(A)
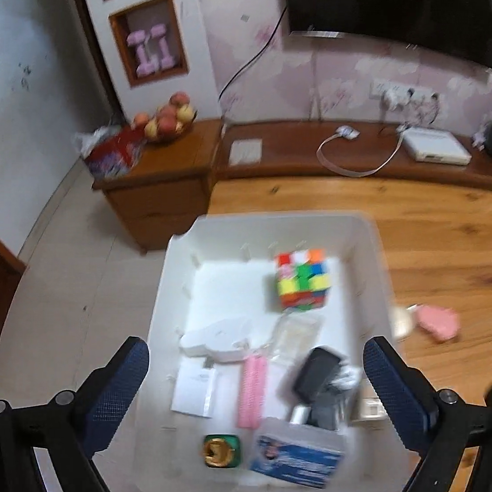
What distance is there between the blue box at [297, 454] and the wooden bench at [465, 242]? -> 0.426 m.
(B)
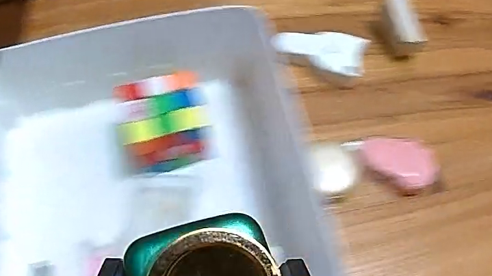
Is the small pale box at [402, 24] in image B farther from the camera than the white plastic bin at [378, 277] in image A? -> Yes.
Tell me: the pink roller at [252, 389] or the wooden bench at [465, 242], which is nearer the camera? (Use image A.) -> The pink roller.
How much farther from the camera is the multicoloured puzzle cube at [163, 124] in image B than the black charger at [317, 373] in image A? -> 0.049 m.
